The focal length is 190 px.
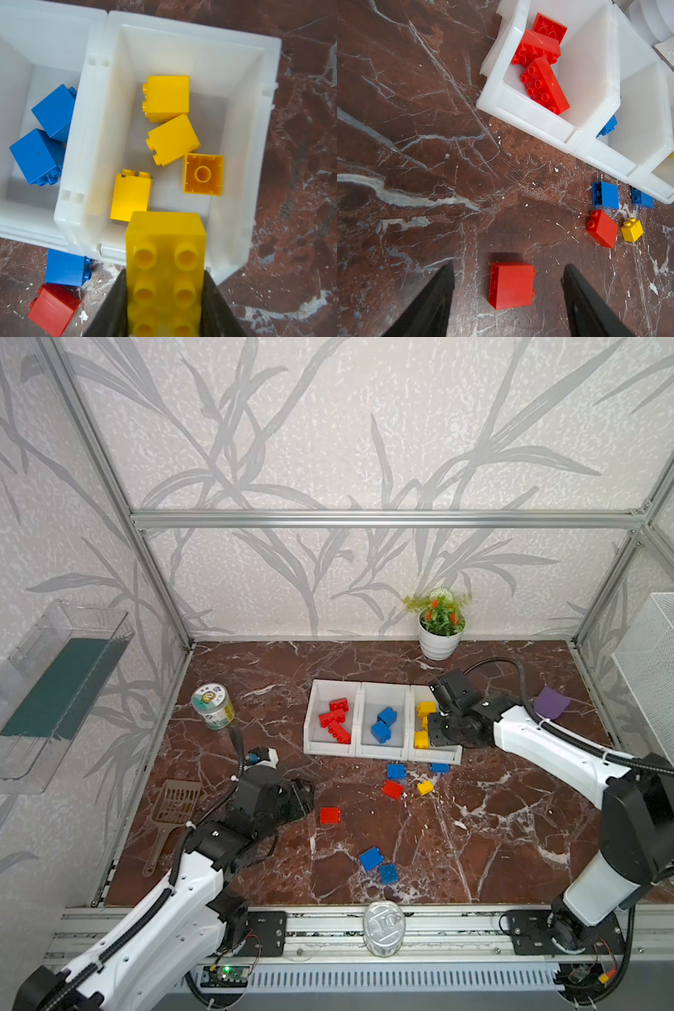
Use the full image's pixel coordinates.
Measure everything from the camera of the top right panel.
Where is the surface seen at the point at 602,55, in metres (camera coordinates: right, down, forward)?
(0.108, -0.118, 0.209)

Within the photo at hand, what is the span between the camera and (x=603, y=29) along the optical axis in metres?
0.22

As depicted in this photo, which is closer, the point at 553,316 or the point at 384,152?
the point at 384,152

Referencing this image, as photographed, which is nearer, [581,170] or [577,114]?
[577,114]

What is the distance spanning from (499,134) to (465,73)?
7.1 cm

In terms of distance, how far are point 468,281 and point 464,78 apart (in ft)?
0.61

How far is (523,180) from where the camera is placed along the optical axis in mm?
216

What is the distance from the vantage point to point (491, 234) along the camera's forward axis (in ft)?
0.61

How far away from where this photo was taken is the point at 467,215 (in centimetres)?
17.7

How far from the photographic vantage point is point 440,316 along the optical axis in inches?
3.19

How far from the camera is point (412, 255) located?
0.15 m

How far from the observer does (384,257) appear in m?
0.14

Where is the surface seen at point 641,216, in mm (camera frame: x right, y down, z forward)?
(237, 77, 327)

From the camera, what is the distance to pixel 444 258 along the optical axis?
0.530 ft

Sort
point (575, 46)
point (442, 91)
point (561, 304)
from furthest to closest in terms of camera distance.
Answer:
1. point (575, 46)
2. point (561, 304)
3. point (442, 91)

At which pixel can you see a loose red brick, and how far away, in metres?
[510,286], 0.170 metres

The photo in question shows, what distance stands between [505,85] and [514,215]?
12.1 cm

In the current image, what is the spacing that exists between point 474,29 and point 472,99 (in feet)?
0.28
